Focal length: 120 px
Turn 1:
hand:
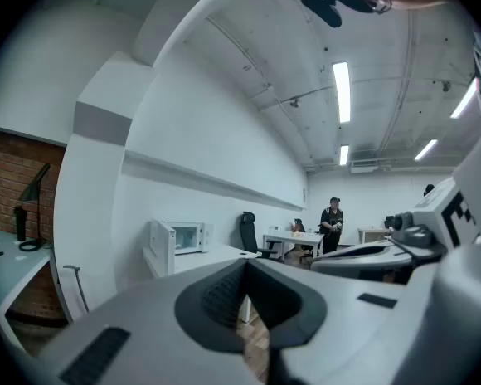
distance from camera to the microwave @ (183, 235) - 2.9 ft
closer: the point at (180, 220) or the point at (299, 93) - The point at (180, 220)
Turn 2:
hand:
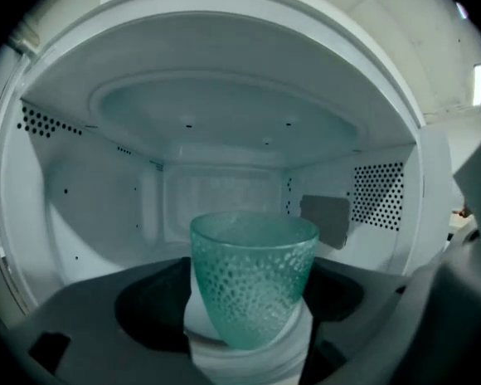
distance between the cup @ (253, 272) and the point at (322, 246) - 0.5 ft
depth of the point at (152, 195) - 0.7 ft
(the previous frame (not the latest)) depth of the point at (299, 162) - 12.9 ft
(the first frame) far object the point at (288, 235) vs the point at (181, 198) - The point at (288, 235)
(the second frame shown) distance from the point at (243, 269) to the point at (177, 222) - 0.8 ft
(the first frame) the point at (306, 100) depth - 6.3 ft
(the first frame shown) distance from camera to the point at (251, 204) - 6.5 ft
